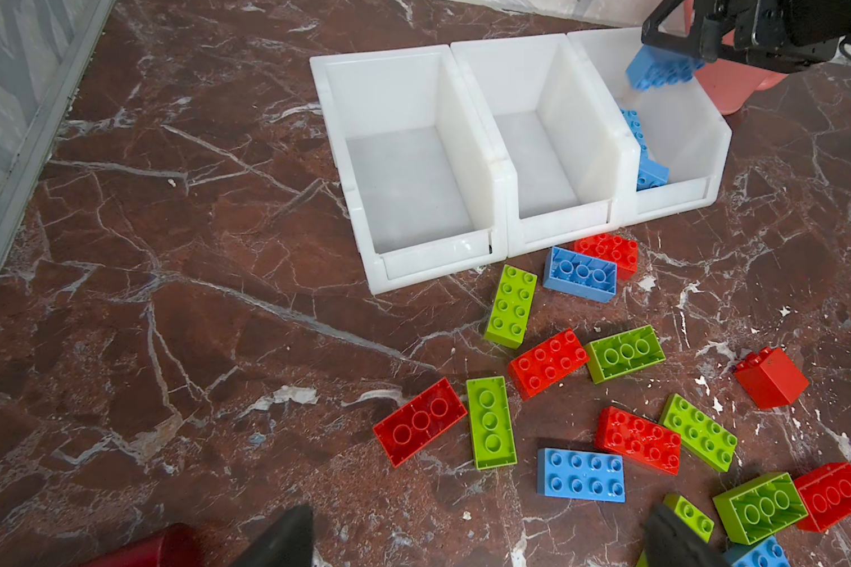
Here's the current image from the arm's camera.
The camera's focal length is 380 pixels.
So is the loose legos at (548, 362) left of the fingers, or right of them?
Right
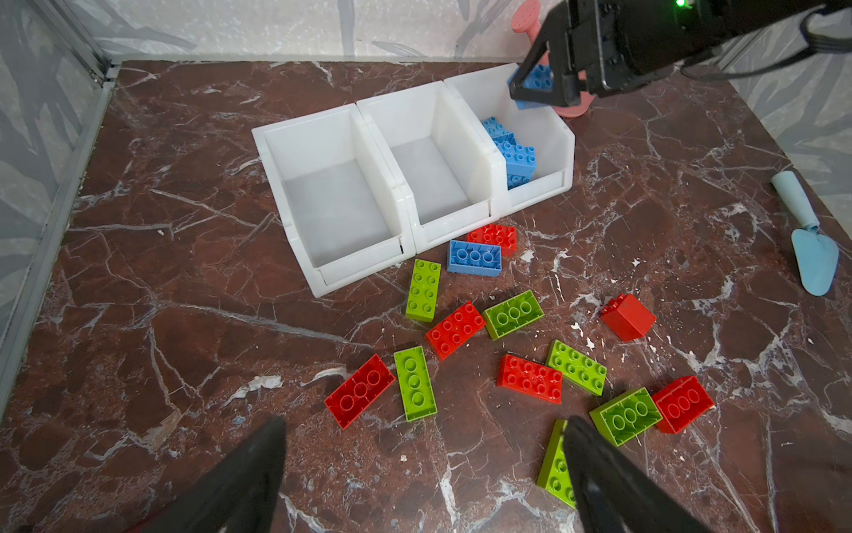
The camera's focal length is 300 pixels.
So is the containers at (495, 180) left of the fingers, or right of them?
Right
